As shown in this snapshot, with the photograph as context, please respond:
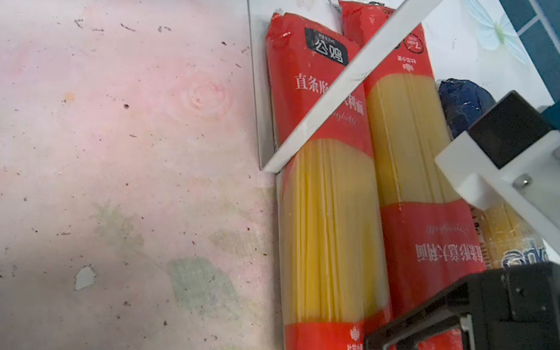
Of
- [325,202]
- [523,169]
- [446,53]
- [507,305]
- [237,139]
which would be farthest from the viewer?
[446,53]

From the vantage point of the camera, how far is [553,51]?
0.509 m

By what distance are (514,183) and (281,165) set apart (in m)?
0.128

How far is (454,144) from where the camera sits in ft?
0.584

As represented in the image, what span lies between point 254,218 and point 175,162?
62 millimetres

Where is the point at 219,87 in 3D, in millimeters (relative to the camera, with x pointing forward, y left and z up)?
(264, 45, 58)

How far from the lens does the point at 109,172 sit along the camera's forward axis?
20.6 centimetres

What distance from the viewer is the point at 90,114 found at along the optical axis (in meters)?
0.216

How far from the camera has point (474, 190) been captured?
0.569 ft

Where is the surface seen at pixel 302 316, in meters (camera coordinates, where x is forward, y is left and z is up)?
(0.188, -0.012, -0.074)

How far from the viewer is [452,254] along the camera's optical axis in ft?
0.813

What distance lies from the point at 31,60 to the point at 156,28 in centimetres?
8.4

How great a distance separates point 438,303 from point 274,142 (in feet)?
0.480

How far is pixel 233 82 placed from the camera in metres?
0.271

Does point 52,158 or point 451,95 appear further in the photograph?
point 451,95

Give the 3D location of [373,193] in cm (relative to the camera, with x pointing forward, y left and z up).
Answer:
(24.4, -6.3, -1.4)

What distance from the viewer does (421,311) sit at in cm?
16.8

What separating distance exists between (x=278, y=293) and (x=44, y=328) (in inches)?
5.14

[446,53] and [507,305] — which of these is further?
[446,53]

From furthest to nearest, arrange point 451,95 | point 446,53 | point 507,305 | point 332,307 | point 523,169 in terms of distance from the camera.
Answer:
point 446,53
point 451,95
point 332,307
point 523,169
point 507,305

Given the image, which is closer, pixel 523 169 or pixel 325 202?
pixel 523 169

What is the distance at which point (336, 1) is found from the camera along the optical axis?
356mm

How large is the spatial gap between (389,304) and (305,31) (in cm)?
18.3
